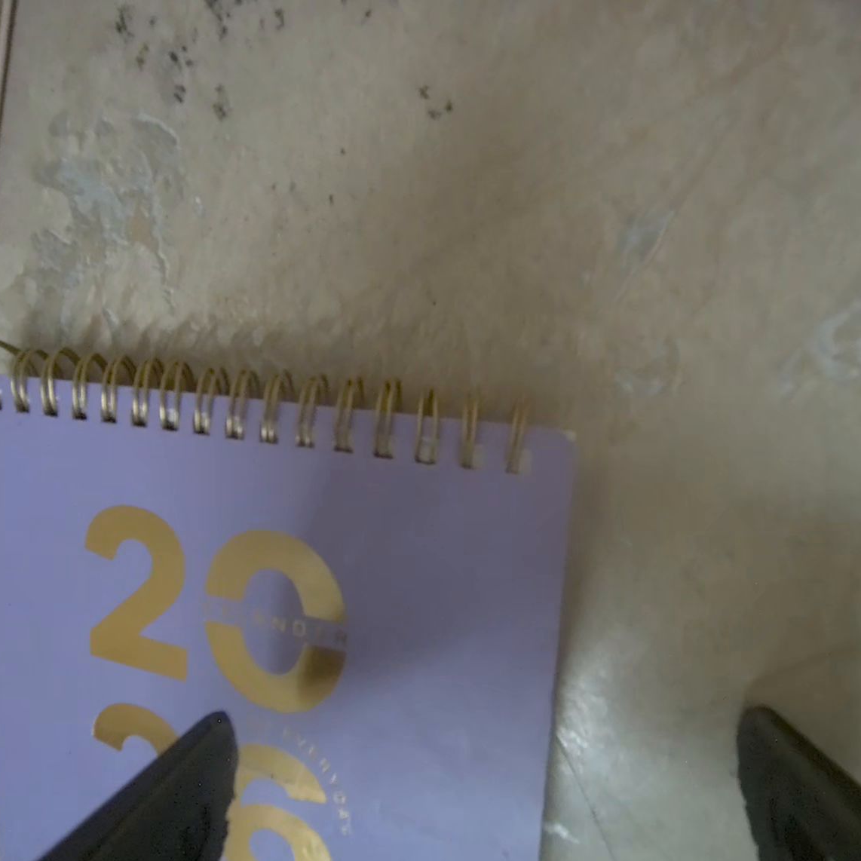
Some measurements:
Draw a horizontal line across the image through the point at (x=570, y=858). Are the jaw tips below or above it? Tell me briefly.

In the image, the jaw tips are above the point at (x=570, y=858).

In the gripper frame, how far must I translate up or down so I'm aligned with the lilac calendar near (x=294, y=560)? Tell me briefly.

About 0.7 in up.

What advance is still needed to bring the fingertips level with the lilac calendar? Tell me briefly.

Roughly 1.1 in ahead of the tips.

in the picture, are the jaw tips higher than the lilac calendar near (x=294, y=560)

No.

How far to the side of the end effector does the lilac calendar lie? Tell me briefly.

Estimate: 1.7 in to the left.

